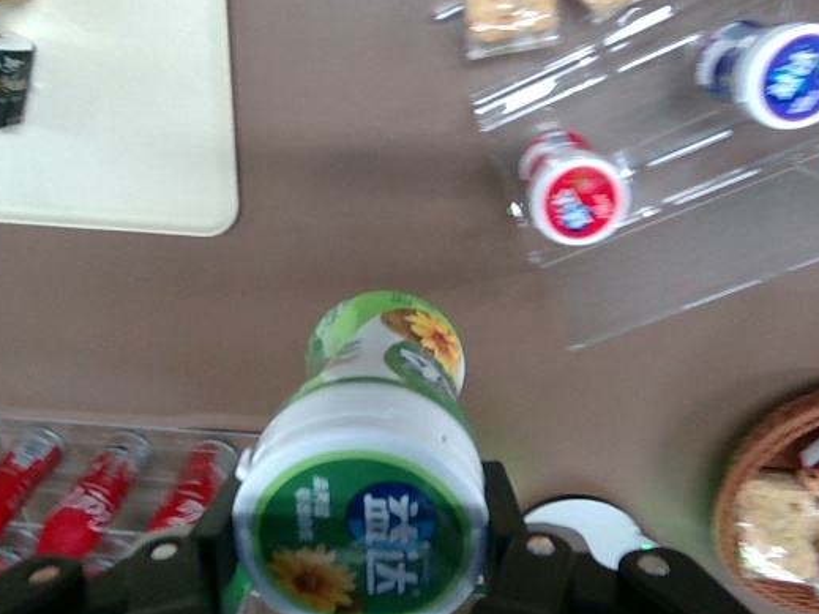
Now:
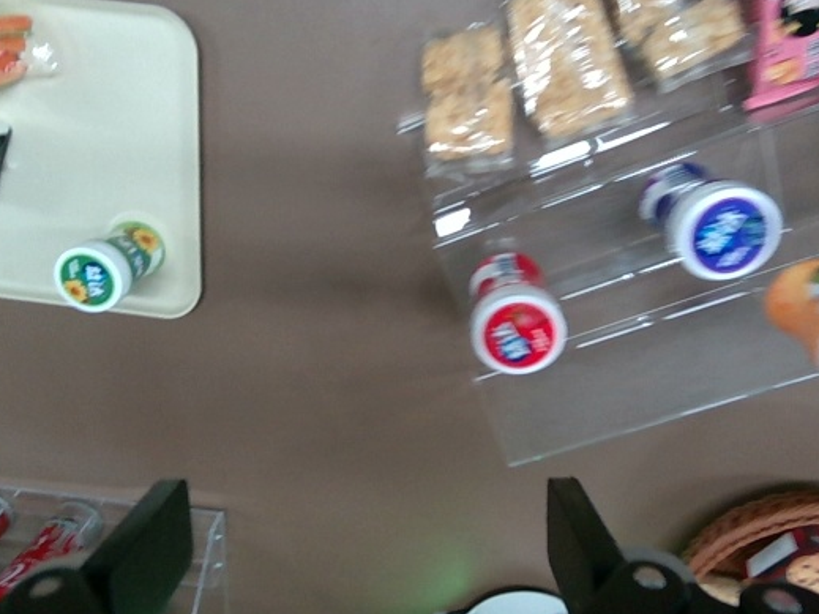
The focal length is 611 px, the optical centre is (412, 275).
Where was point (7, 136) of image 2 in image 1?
[31, 53]
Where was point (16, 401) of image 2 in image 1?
[59, 333]
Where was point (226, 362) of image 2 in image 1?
[267, 279]
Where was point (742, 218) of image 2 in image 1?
[816, 58]
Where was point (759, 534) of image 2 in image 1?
[814, 423]
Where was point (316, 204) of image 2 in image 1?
[351, 106]
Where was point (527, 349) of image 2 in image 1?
[590, 217]
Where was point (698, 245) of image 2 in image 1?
[768, 90]
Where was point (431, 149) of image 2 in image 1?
[472, 29]
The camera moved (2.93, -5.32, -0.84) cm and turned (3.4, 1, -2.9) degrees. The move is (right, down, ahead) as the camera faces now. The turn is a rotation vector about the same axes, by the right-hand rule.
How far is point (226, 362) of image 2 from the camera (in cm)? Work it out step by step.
In image 1: (267, 279)
Lens distortion: small
Without the rotation = (267, 279) rotated by (-3.4, -1, 2.9) degrees = (254, 308)
Parallax in y = 308 - 362 = -54 px
Pixels from centre = 308 - 275 = 33 px
Depth = (focal length * move down - pixels from centre * move ahead) / parallax = (611 * (-5.32) - 33 * (-0.84)) / (-54) = (-3250.52 - (-27.72)) / (-54) = -3222.8 / (-54) = 59.7 cm
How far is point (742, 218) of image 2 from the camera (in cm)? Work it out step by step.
In image 1: (816, 58)
Lens distortion: small
Without the rotation = (816, 58) rotated by (-3.4, -1, 2.9) degrees = (803, 120)
Parallax in y = 120 - 218 = -98 px
Pixels from centre = 120 - 275 = -155 px
Depth = (focal length * move down - pixels from centre * move ahead) / parallax = (611 * (-5.32) - (-155) * (-0.84)) / (-98) = (-3250.52 - 130.2) / (-98) = -3380.72 / (-98) = 34.5 cm
